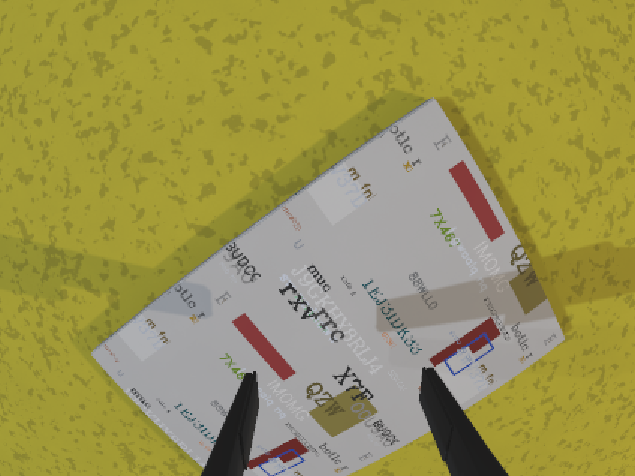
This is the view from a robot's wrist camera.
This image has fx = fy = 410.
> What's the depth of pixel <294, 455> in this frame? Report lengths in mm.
234
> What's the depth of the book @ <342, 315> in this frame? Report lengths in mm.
211
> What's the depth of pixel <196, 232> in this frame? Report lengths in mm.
212
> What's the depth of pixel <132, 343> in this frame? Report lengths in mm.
216
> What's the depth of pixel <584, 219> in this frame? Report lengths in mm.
211
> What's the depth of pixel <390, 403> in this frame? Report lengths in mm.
225
